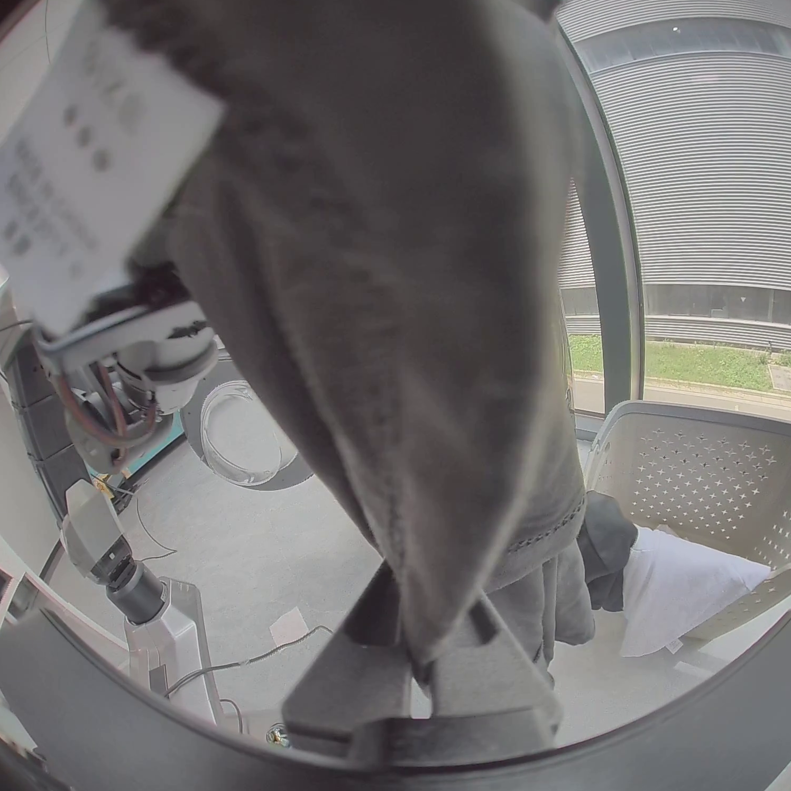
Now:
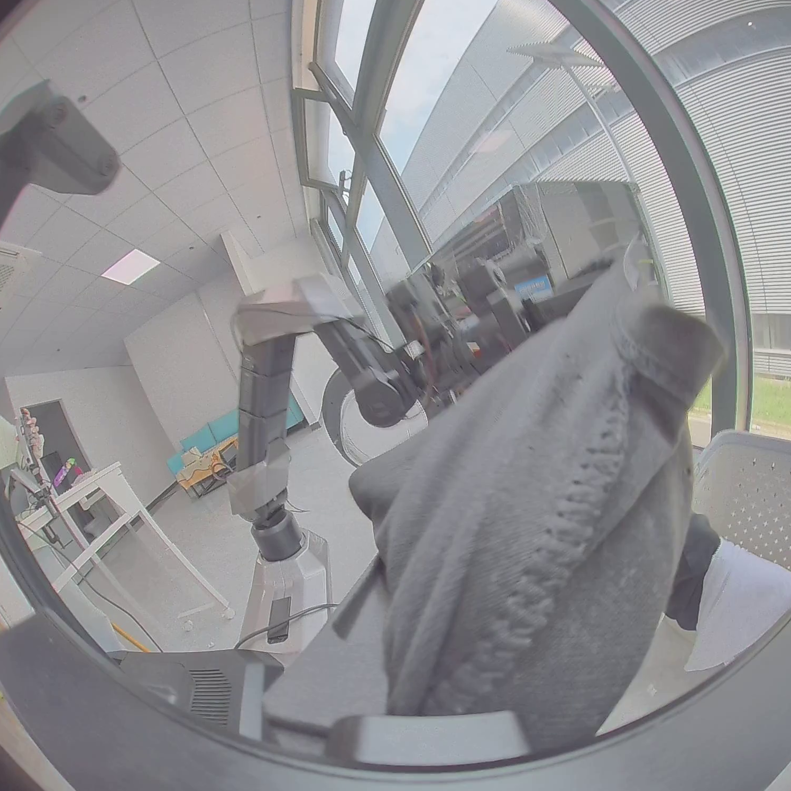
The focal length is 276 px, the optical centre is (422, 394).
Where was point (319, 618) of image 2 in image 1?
[197, 688]
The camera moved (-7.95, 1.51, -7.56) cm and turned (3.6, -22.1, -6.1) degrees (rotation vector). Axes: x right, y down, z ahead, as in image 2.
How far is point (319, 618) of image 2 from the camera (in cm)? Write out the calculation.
Same point in image 1: (197, 688)
Lens distortion: too large to triangulate
Estimated depth ≈ 29.9 cm
